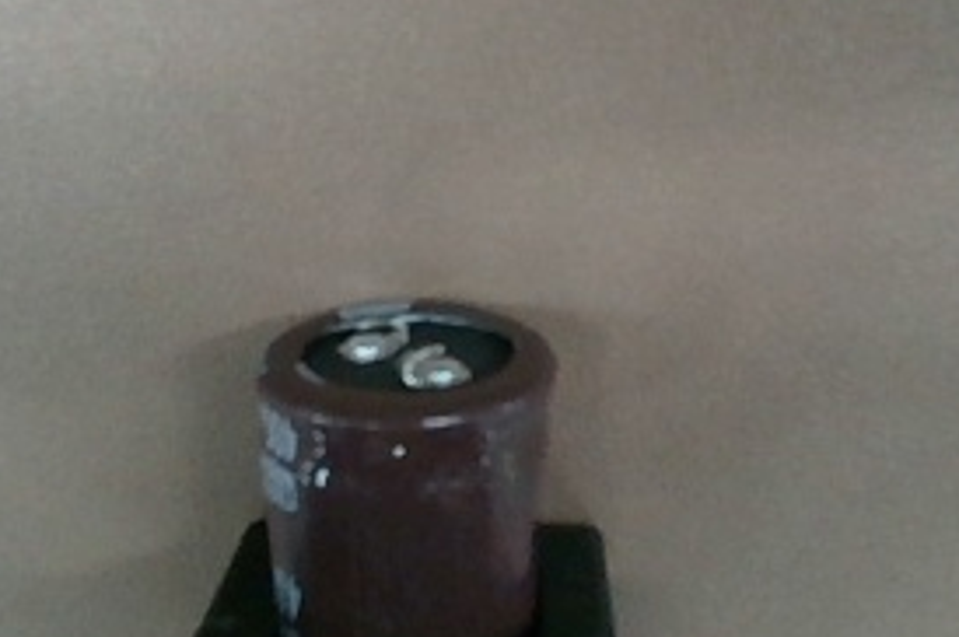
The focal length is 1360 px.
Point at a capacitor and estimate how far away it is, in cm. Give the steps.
Position in the image: (404, 411)
Endpoints: (281, 631), (530, 631)
Apparent span = 530 - 281 = 249 px
Actual span ~ 2.4 cm
Depth = focal length * actual span / apparent span = 1360 * 2.4 / 249 = 13.1 cm
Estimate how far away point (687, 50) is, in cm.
14.1
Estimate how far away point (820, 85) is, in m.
0.142
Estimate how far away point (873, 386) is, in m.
0.149
